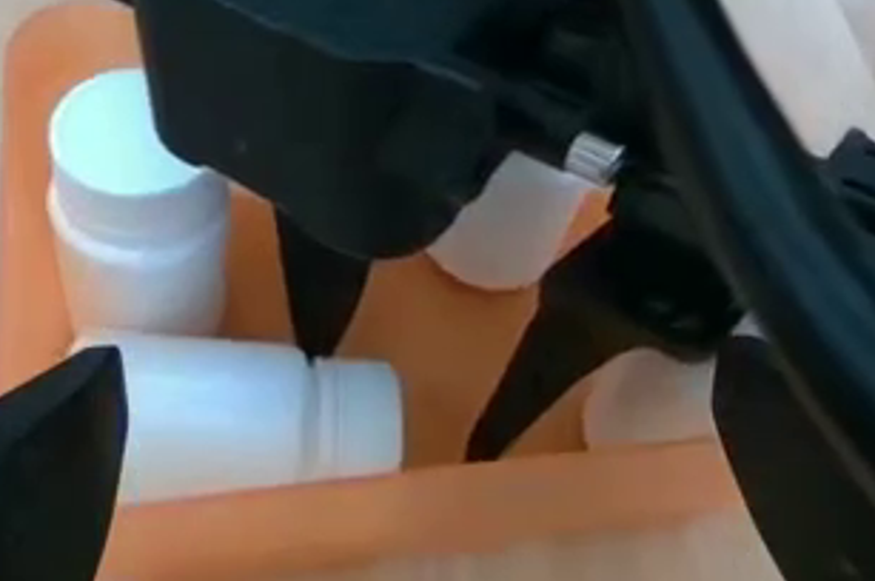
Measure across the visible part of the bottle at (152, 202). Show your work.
True span ≈ 3.9 cm
Opposite edges: (47, 202), (226, 202)
Span in pixels = 226 - 47 = 179 px
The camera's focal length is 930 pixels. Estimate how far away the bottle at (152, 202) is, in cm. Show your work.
Depth = focal length * true span / span in pixels = 930 * 3.9 / 179 = 20.3 cm
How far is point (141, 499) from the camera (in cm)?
18.7
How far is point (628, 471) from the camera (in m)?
0.199
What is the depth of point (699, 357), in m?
0.150
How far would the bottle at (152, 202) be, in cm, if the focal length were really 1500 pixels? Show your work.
Depth = focal length * true span / span in pixels = 1500 * 3.9 / 179 = 32.7 cm
